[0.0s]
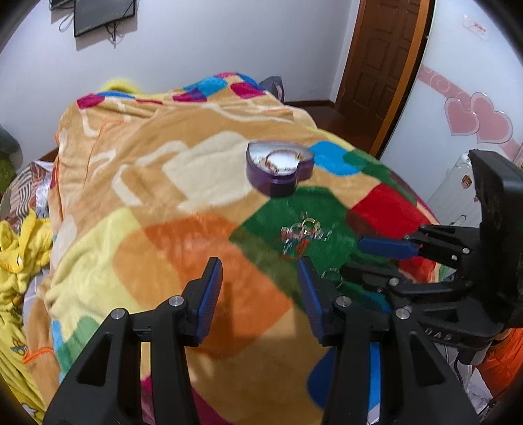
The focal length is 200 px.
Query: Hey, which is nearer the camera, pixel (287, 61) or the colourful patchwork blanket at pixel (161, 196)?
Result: The colourful patchwork blanket at pixel (161, 196).
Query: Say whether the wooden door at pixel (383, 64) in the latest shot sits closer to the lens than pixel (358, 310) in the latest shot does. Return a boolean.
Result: False
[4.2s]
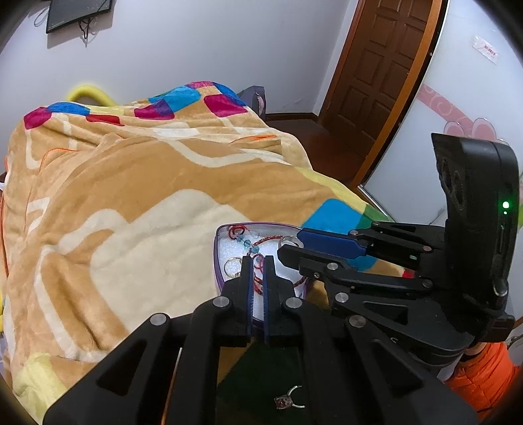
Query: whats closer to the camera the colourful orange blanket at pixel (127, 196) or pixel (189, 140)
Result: The colourful orange blanket at pixel (127, 196).
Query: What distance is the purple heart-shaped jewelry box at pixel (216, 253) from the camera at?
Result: 165 mm.
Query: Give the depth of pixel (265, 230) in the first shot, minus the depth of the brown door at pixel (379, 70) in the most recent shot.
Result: -979 mm.
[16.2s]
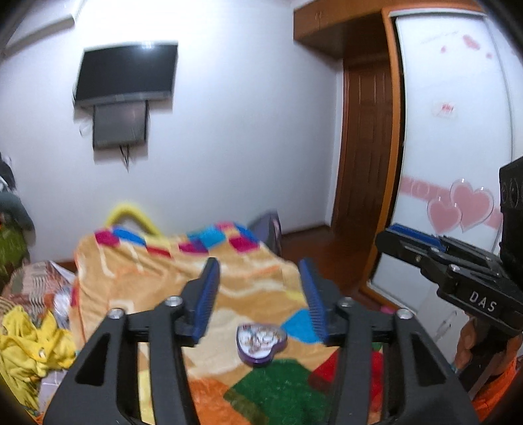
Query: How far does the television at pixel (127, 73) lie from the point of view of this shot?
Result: 880 mm.
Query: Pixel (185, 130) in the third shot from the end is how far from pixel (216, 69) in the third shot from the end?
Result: 1256 mm.
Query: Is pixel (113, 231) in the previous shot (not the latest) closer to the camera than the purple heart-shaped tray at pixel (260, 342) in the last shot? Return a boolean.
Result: True
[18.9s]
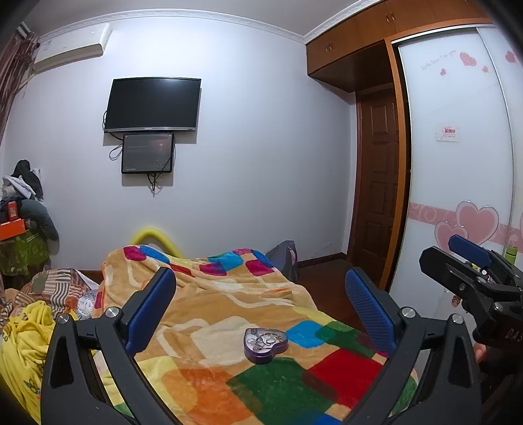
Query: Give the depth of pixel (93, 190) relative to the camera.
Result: 1161 mm.
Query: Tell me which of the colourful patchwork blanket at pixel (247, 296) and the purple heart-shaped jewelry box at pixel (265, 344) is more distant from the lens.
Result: The colourful patchwork blanket.
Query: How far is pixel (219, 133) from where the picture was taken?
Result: 1522 mm.
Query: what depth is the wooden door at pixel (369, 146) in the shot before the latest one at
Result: 1739 mm.
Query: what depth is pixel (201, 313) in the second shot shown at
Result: 71 mm.
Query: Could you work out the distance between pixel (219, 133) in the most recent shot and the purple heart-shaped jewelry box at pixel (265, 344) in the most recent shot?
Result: 1501 mm.
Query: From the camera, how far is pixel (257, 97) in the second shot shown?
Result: 1215 mm.
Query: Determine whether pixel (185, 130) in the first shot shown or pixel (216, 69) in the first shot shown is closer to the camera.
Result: Pixel (185, 130) in the first shot shown.
